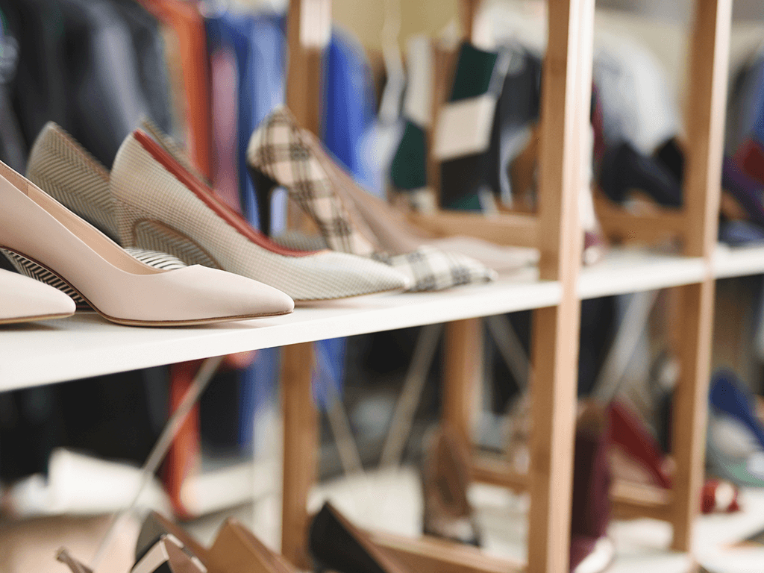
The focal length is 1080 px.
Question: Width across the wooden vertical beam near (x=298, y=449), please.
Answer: ~0.034 metres

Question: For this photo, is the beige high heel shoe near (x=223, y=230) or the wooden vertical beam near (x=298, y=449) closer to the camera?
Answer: The beige high heel shoe

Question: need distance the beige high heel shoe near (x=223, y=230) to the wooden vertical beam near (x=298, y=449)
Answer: ~0.370 metres

